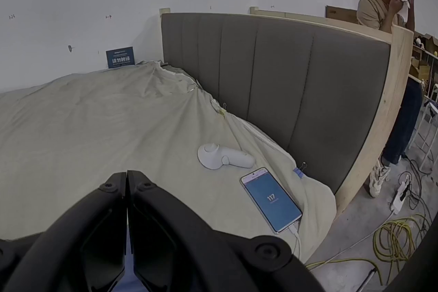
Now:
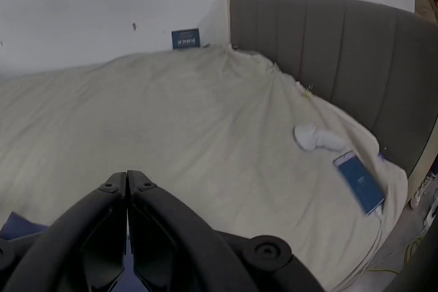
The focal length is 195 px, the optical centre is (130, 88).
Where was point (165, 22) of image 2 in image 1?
[99, 42]
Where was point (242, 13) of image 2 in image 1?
[170, 31]
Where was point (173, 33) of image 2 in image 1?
[108, 52]
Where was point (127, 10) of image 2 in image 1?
[63, 33]
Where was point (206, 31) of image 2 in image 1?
[140, 49]
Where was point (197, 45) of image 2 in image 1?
[131, 63]
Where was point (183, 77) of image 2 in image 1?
[107, 99]
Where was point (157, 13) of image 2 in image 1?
[91, 34]
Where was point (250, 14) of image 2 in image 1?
[177, 33]
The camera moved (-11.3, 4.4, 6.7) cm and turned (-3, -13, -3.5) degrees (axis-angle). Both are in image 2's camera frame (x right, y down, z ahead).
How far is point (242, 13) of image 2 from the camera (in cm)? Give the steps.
Same point in image 1: (170, 31)
Lens distortion: too large to triangulate
Depth by eye ≈ 82.1 cm
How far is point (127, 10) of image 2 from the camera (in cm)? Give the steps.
Same point in image 1: (63, 33)
Lens distortion: too large to triangulate
Depth by eye ≈ 110.0 cm
